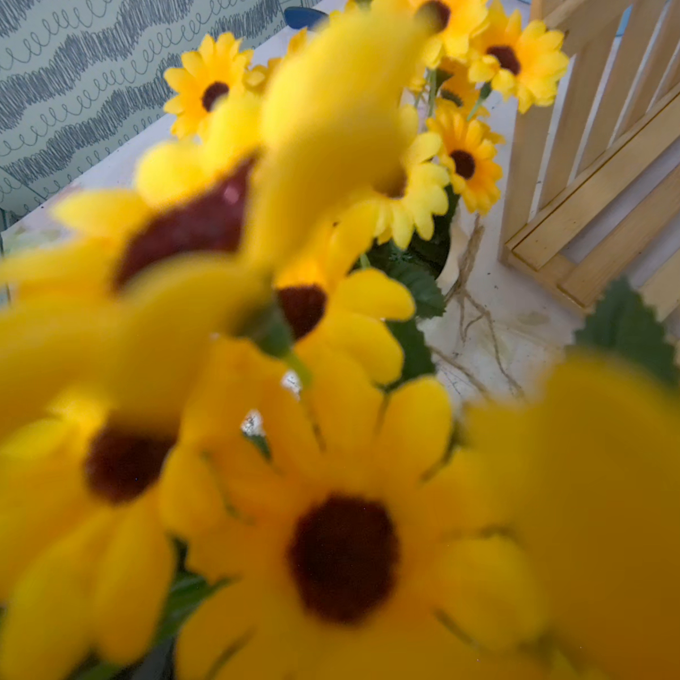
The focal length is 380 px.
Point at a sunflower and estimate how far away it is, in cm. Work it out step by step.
Position in the image: (515, 60)
Endpoints: (477, 35), (558, 81)
Apparent size = sqrt((558 - 477)^2 + (81 - 35)^2) = 93 px
Actual size ≈ 2.9 cm
Depth = focal length * actual size / apparent size = 380 * 2.9 / 93 = 11.8 cm
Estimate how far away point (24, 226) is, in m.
0.41
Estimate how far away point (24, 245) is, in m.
0.39
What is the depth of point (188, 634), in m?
0.06
